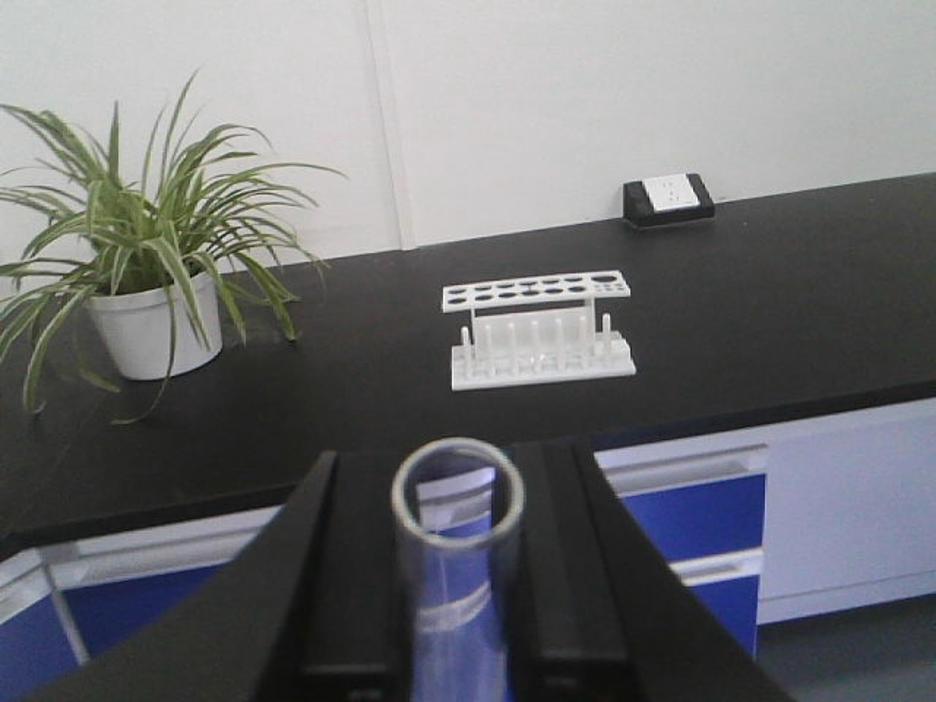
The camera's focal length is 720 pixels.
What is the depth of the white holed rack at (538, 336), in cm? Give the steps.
Real size ≈ 13.1 cm
Endpoints: (533, 277), (543, 382)
Size in pixels = √((543 - 533)² + (382 - 277)²) = 105 px
Distance = focal length × real size / size in pixels = 720 × 13.1 / 105 = 89.8 cm
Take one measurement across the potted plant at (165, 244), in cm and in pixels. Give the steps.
Real size ≈ 39.4 cm
Endpoints: (28, 244), (299, 244)
Size in pixels = 299 - 28 = 271 px
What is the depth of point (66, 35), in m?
1.198
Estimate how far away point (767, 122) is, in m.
1.404
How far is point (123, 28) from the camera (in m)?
1.204
